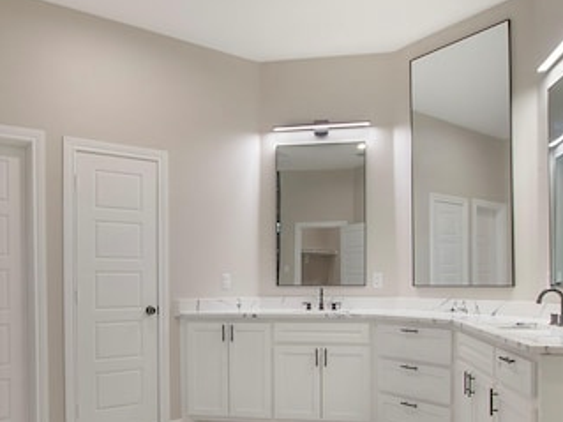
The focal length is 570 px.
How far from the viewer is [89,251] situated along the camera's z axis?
3660 mm

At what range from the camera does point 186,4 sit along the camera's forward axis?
3.79 m

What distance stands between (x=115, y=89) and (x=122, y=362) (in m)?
1.87

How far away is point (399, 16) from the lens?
13.3ft

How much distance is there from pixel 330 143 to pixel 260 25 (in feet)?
3.40

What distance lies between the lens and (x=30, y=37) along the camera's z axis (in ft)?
11.7

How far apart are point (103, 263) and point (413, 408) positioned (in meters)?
2.23

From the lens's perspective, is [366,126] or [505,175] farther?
[366,126]

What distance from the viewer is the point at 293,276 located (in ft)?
14.6

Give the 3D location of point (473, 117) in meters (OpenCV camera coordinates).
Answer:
(1.27, -0.60, 4.00)

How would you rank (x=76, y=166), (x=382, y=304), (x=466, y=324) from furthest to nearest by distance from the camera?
(x=382, y=304) → (x=76, y=166) → (x=466, y=324)

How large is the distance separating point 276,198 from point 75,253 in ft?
5.42

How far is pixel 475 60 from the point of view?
403 centimetres

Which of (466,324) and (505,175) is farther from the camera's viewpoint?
(505,175)

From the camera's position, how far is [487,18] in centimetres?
398

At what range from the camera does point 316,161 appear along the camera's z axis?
4.56 metres

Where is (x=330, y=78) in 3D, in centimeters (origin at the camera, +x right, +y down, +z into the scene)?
(37, -102, 466)

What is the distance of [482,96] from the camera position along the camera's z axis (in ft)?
13.0

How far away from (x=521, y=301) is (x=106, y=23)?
322 cm

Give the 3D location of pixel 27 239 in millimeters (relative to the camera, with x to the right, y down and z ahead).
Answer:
(-1583, 176, 3430)

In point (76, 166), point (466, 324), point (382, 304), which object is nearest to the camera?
point (466, 324)

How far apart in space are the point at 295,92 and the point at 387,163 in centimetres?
92

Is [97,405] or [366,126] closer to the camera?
[97,405]
